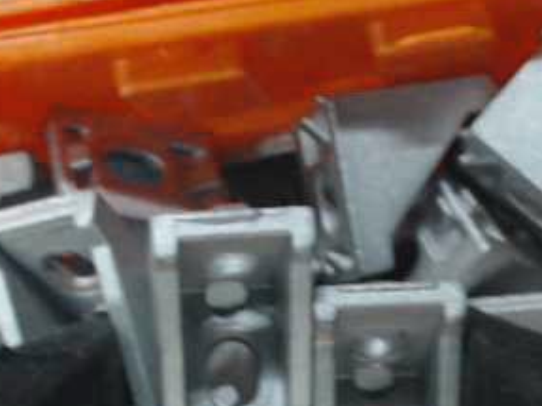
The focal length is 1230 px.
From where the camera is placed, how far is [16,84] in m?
0.167

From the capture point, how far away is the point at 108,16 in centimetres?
16.4

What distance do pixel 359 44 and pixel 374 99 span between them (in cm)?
1.3

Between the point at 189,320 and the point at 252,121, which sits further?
the point at 252,121

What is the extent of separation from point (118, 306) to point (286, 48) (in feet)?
0.162

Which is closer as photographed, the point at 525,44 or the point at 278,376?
the point at 278,376

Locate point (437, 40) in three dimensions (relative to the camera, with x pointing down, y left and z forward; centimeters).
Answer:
(-2.3, -2.4, 17.7)

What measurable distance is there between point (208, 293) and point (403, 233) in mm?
53

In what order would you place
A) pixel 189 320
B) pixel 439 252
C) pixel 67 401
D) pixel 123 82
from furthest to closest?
pixel 439 252 > pixel 123 82 > pixel 189 320 > pixel 67 401

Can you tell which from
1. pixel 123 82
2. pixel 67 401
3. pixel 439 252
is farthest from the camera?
pixel 439 252

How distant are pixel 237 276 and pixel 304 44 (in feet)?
0.145

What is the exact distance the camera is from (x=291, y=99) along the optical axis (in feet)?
0.623

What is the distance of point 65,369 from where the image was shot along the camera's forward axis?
0.124m

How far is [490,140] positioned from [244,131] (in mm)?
41

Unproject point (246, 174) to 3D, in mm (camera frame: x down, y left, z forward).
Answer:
(-5, 4, 210)

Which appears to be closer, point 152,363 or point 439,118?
point 152,363

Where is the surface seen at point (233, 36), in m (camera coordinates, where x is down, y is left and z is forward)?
(-0.022, 0.005, 0.167)

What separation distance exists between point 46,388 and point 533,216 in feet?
0.316

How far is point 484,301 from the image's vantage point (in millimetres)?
182

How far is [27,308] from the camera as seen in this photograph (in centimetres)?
15.9

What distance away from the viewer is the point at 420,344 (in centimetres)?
14.2

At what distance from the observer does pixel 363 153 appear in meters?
0.186

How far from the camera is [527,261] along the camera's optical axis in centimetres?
19.0
